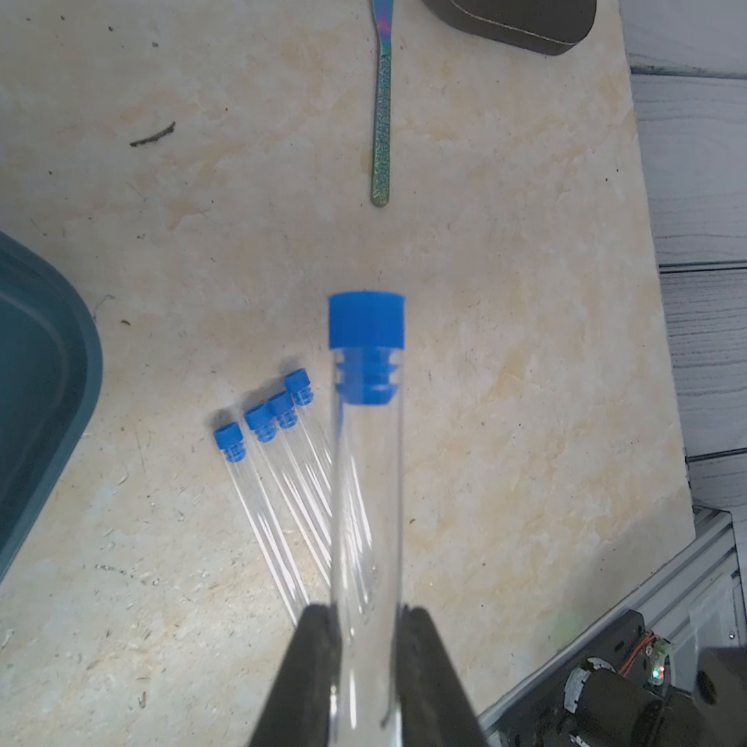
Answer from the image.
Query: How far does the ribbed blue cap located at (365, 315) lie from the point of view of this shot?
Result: 7.9 cm.
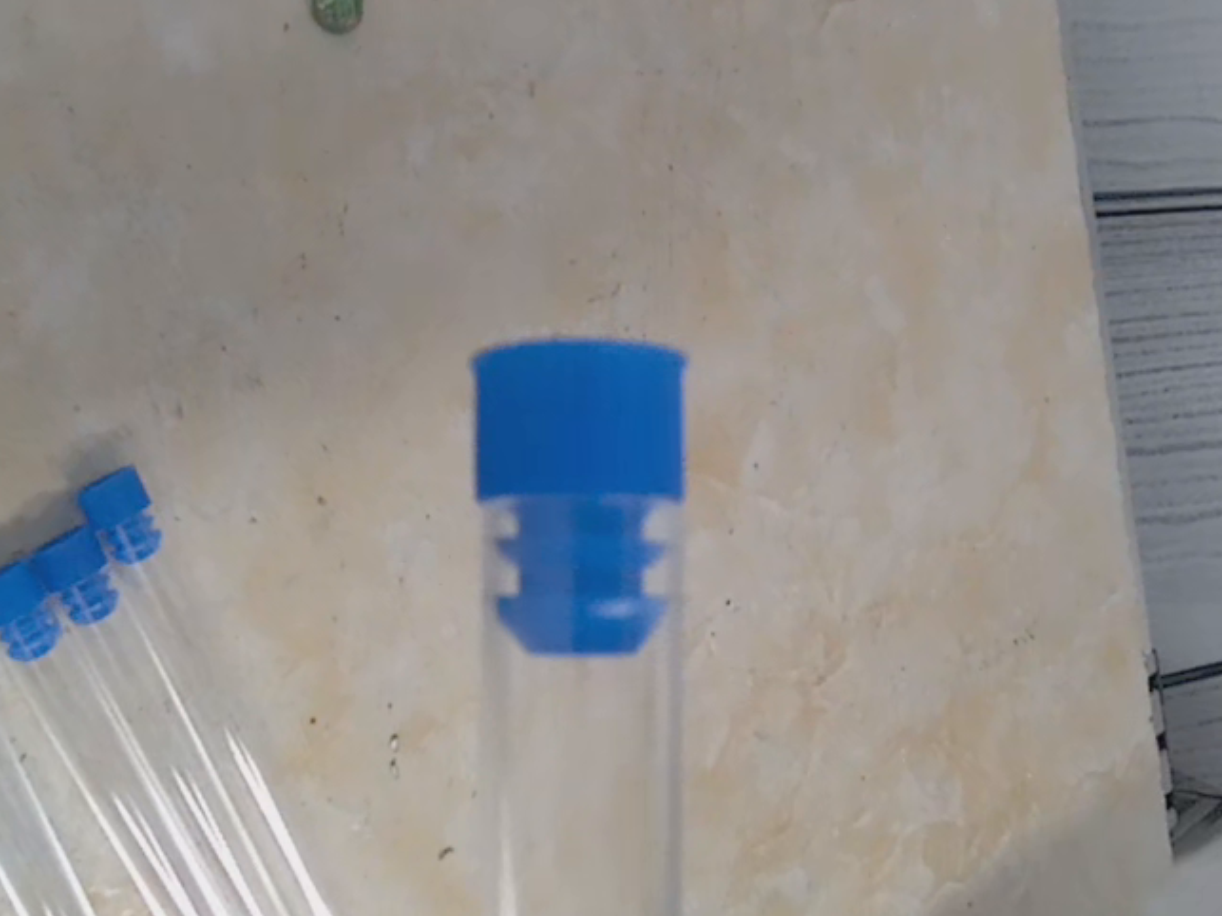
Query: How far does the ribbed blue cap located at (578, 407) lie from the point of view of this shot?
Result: 8.0 cm.
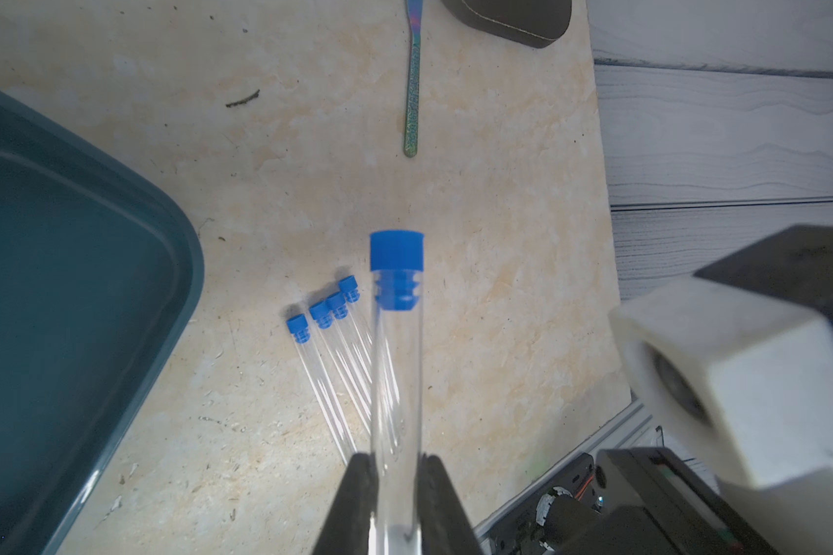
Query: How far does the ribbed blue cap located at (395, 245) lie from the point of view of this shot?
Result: 7.9 cm.
